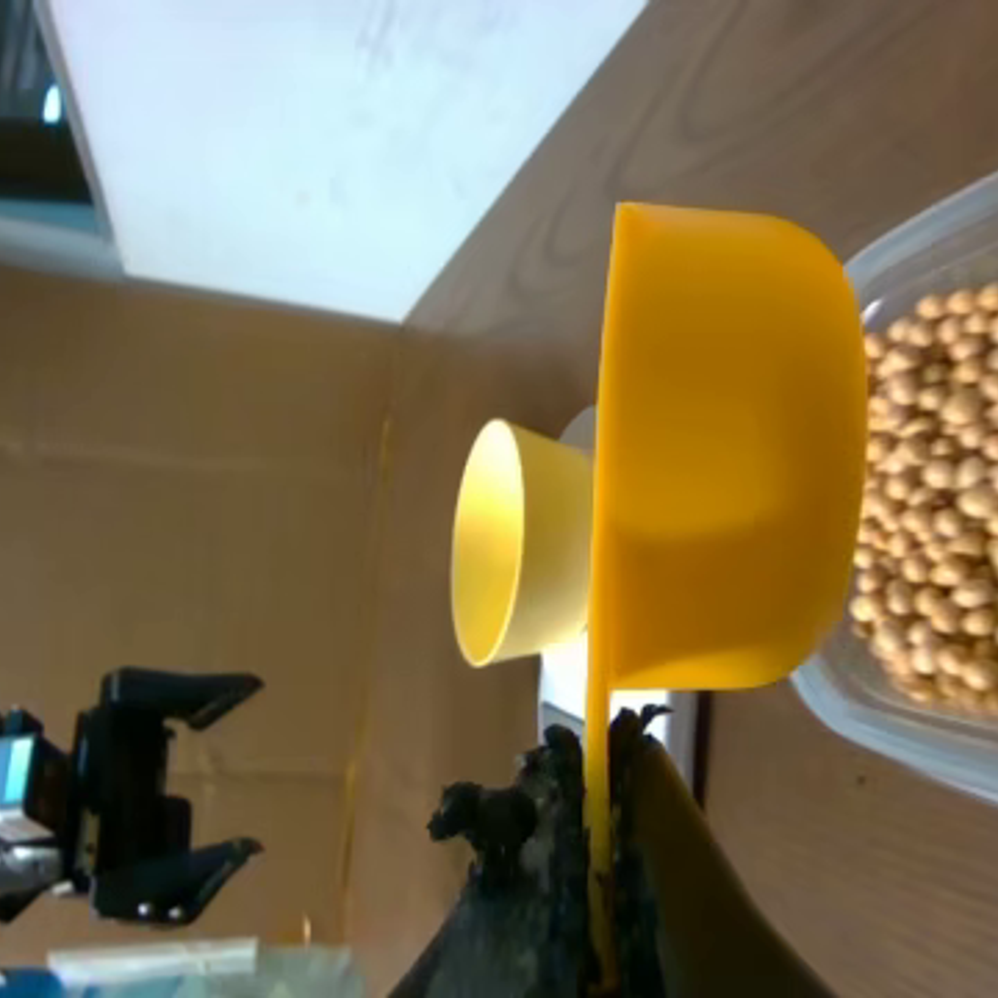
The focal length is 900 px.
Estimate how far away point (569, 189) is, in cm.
63.4
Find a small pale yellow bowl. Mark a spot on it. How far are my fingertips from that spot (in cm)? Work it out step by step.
Where the fingertips would meet: at (566, 825), depth ≈ 9.5 cm
Small pale yellow bowl: at (530, 605), depth ≈ 39.1 cm
Forward = object depth − fingertip depth = 39.1 − 9.5 = 29.6 cm
Right of the fingertips ≈ -1.6 cm
Down from the fingertips ≈ 1.3 cm
Distance = √(forward² + right² + down²) = √(29.6² + (-1.6)² + 1.3²) = 29.7 cm
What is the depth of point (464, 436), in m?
0.833
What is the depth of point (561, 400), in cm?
60.5
